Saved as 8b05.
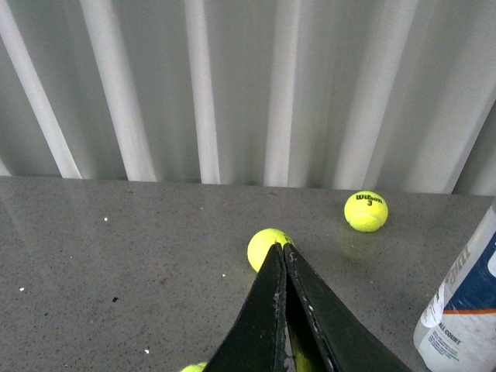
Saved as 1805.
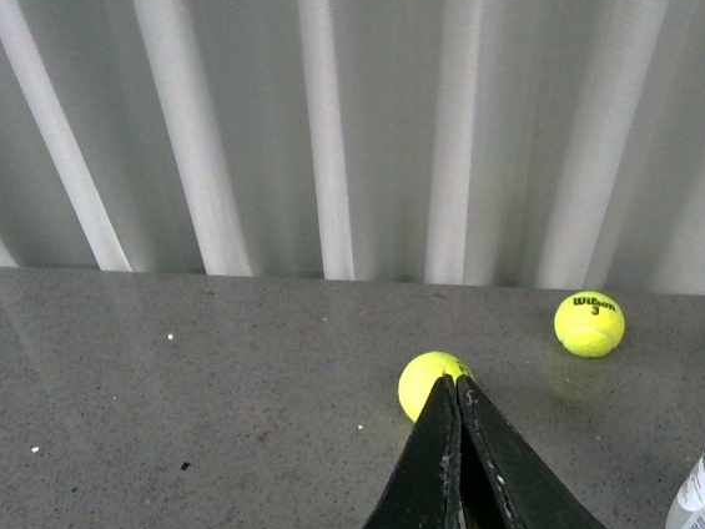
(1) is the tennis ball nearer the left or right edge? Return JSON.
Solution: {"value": "right"}
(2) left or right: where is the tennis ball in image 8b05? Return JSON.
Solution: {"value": "right"}
